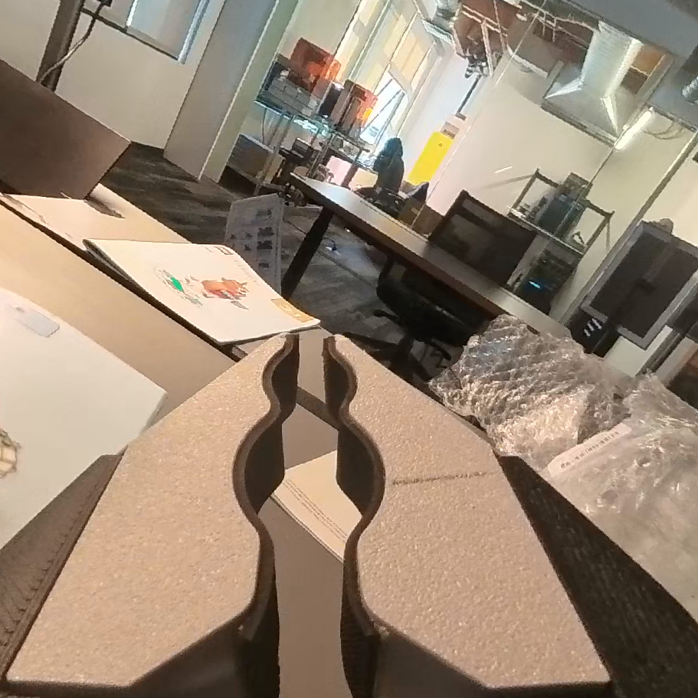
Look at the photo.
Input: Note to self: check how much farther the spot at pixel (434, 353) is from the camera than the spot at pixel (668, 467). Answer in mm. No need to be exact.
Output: around 2637 mm
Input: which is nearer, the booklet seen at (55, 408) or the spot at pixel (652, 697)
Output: the spot at pixel (652, 697)
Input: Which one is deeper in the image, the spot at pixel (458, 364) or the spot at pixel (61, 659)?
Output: the spot at pixel (458, 364)
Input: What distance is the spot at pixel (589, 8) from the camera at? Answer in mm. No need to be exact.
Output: around 4525 mm
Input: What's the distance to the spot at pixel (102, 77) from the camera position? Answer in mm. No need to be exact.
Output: around 4297 mm
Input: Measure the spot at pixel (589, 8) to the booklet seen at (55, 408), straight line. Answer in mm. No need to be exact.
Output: around 5169 mm
